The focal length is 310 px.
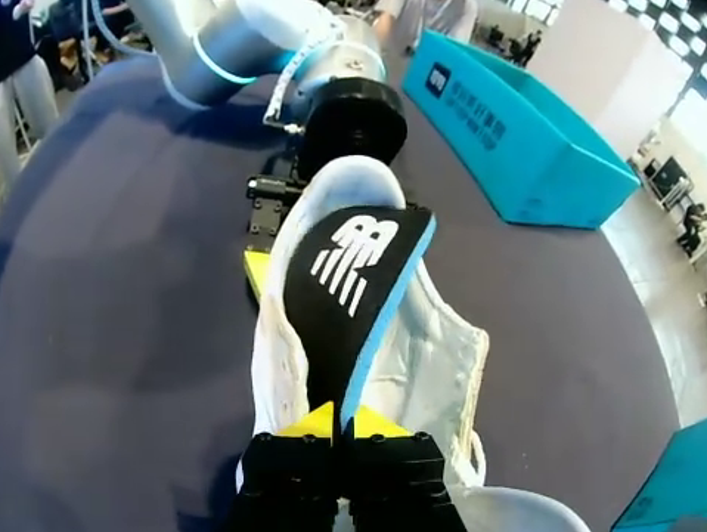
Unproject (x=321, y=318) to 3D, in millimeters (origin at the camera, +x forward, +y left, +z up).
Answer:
(114, 12, -19)

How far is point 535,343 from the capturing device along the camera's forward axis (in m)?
0.267

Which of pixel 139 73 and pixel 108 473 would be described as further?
pixel 139 73

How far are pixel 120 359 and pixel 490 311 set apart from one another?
1.033 feet

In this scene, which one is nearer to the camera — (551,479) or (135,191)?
(551,479)

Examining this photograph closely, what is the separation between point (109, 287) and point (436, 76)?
53.0cm

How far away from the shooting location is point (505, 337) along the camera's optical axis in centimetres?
26.1

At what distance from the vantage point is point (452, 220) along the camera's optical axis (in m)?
0.333

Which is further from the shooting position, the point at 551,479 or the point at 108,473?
the point at 551,479

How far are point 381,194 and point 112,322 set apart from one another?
209 mm

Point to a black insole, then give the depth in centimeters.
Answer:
(347, 281), 11.6 centimeters

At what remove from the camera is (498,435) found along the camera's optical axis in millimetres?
205

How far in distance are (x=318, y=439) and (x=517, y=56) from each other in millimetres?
7159

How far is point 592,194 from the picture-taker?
0.349m

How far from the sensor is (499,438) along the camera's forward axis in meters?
0.203

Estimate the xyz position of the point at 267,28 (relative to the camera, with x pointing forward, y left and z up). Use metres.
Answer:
(0.220, 0.077, 0.223)

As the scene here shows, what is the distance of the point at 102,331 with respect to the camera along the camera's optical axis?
172 millimetres

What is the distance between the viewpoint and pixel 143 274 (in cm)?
20.7
